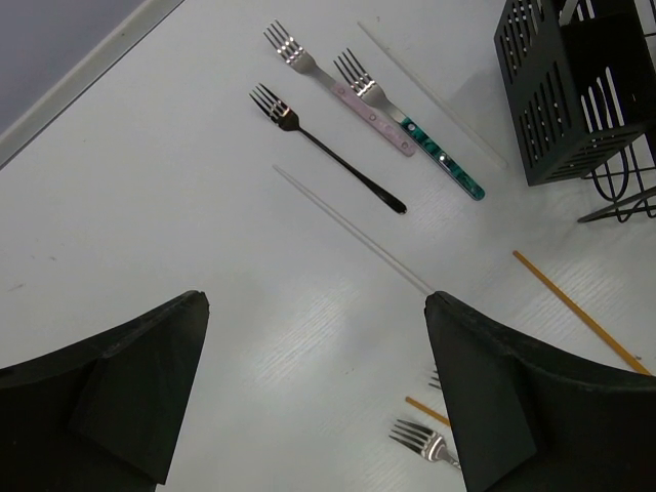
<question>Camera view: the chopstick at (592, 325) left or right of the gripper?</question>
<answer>Right, as far as I can tell.</answer>
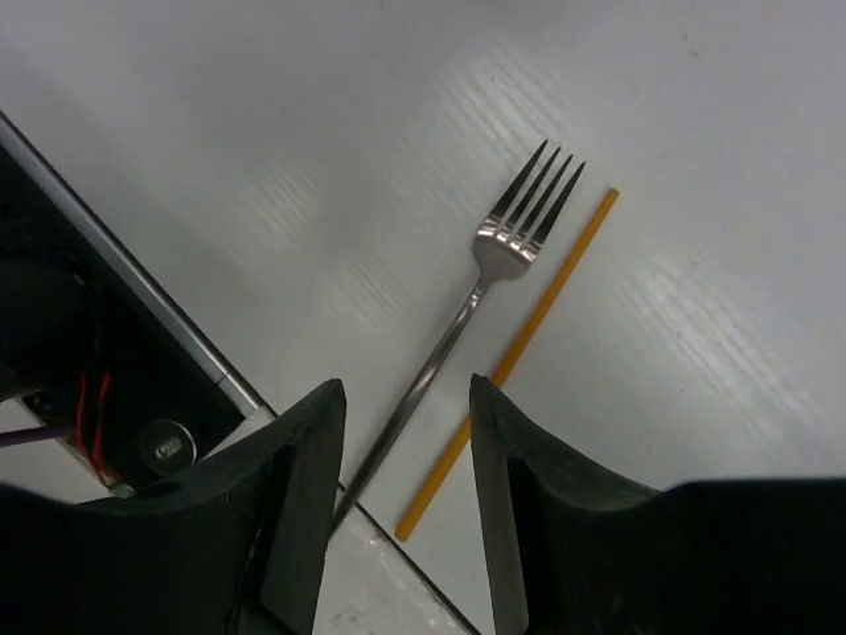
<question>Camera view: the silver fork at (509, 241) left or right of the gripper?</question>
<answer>Right, as far as I can tell.</answer>
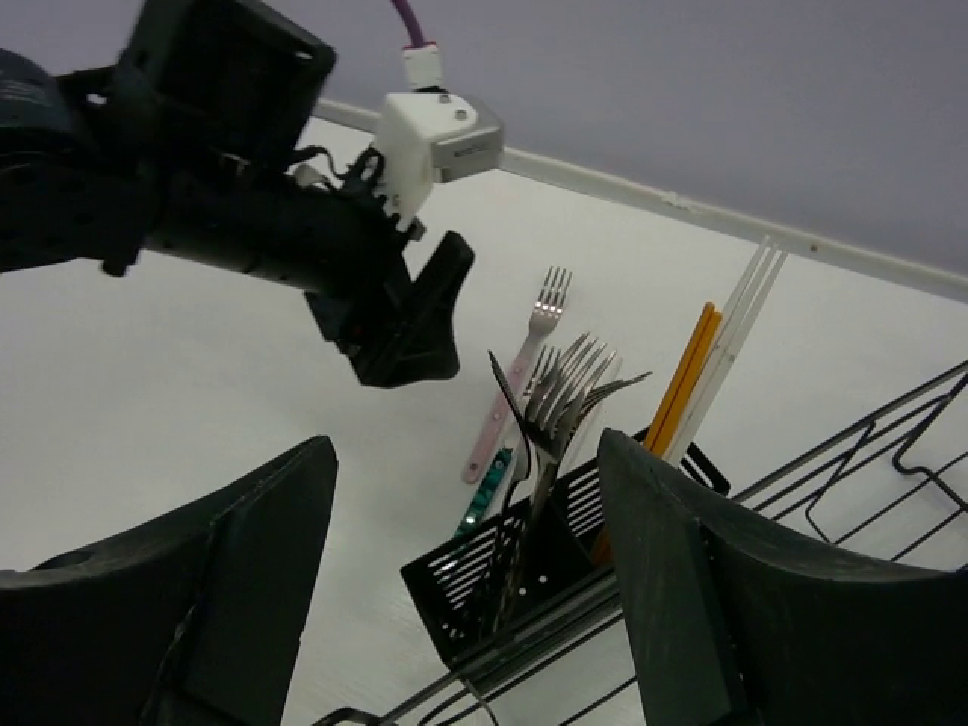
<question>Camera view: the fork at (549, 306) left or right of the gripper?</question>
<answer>Right, as far as I can tell.</answer>
